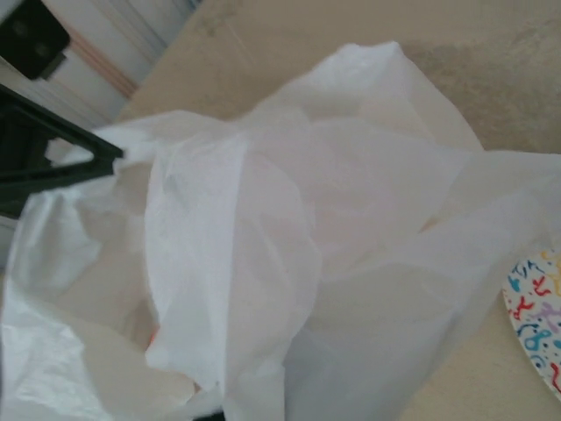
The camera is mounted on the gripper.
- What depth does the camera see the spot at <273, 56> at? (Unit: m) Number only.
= 0.492
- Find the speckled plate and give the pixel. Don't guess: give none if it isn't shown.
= <537, 317>
